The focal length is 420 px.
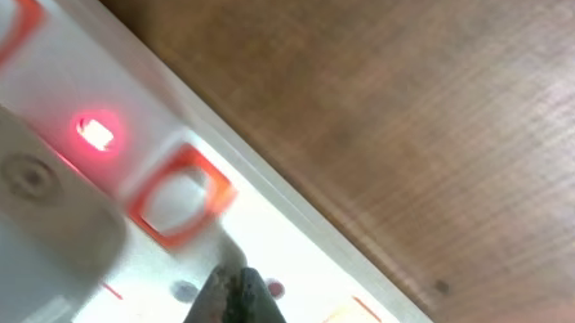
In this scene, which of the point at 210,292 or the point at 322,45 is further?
the point at 322,45

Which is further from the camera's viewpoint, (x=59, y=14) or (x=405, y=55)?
(x=405, y=55)

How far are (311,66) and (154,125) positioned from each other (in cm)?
4.1

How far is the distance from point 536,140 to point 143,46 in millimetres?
99

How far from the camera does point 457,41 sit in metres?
0.099

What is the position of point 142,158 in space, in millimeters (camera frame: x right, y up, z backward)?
(-31, 1, -88)

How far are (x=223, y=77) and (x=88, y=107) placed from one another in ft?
0.112

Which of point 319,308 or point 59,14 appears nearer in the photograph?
point 59,14

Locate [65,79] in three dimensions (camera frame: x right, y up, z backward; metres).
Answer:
(-0.046, 0.017, -0.081)

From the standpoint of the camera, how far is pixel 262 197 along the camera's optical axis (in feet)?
0.314

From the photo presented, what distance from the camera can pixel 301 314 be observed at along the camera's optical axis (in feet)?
0.347

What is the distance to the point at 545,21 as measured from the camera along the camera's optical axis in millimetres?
96

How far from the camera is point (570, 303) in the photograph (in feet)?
0.434

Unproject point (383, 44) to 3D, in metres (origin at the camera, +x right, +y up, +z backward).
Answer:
(0.022, 0.028, -0.100)

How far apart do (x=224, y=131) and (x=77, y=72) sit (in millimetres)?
36

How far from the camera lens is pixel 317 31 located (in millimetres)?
99

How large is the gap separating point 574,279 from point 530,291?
0.011m

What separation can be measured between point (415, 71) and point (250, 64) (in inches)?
1.55

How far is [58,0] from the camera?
0.257 ft

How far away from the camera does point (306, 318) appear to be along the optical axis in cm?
10.6

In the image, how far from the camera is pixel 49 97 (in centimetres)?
8.2
